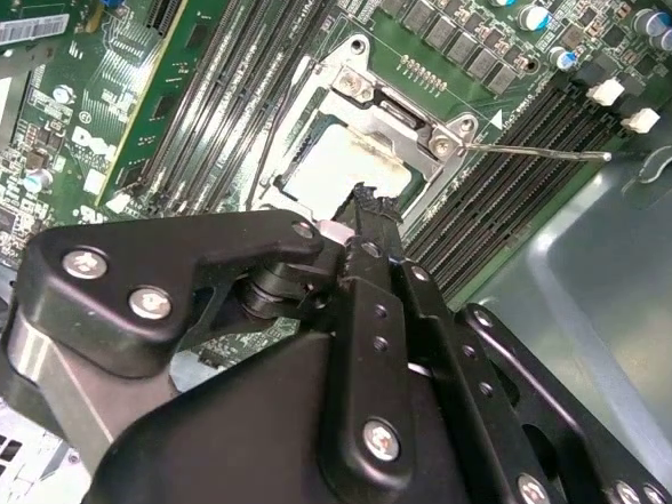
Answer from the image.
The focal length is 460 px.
Question: Depth to the spot at pixel (641, 191), please. A rough figure will do.
Answer: 181 mm

Question: Let me check the distance from the cpu at (343, 170) to the spot at pixel (330, 121). A rough figure will do.
Answer: 21 mm

Question: Tell me how far into the scene the cpu at (343, 170) sits, measured from the camera. A rough figure will do.
Answer: 195 mm

